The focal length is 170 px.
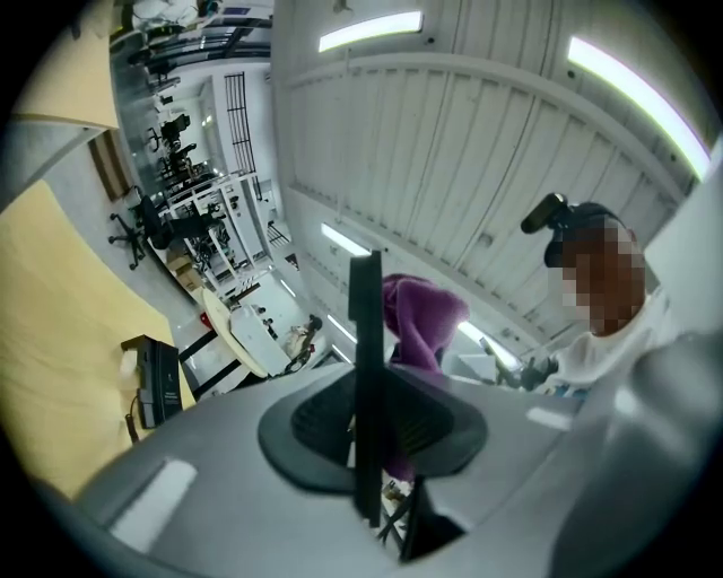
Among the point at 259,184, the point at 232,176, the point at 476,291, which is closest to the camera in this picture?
the point at 476,291

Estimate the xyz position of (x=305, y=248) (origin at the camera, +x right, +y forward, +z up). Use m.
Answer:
(-1.453, 4.241, 0.908)

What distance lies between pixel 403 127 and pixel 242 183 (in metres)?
2.53

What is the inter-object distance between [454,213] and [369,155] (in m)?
1.17

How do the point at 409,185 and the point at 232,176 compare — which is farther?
the point at 232,176

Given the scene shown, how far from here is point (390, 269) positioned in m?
2.55

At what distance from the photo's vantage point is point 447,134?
109.9 cm

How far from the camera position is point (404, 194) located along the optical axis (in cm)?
173.4

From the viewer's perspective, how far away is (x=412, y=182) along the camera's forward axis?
1591mm

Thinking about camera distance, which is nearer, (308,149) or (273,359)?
(273,359)

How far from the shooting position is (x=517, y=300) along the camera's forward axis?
142.3cm

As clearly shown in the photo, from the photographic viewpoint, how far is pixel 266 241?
2.89 m

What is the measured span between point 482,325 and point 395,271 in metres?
1.40

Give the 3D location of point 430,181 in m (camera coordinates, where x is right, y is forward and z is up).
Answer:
(0.674, 1.459, 1.008)

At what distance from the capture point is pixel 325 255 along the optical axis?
370.9cm

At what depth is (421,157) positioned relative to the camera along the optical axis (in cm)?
137.4

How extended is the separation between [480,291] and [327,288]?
138.88 inches
